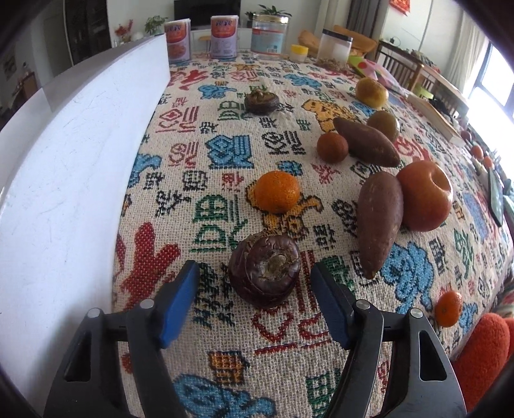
Q1. To slide the reddish sweet potato at (378, 222) horizontally in the image until it touches the small tangerine at (277, 192), which way does the reddish sweet potato at (378, 222) move, left or right?
A1. left

Q2. Would it be a mistake to describe the small tangerine at (277, 192) as being to the right of the yellow apple at (371, 91) in this photo?
A2. yes

Q3. If the small tangerine at (277, 192) were moved to exactly where the yellow apple at (371, 91) is, would it look smaller in the photo?
A3. yes

Q4. A laser rangefinder at the camera fires one pulse that strikes both the reddish sweet potato at (378, 222) and the yellow apple at (371, 91). Does the reflection off the reddish sweet potato at (378, 222) come back later?
A4. no

Q5. Which way should the camera pan to bring the yellow apple at (371, 91) to the centre of the view, left or right?
A5. right

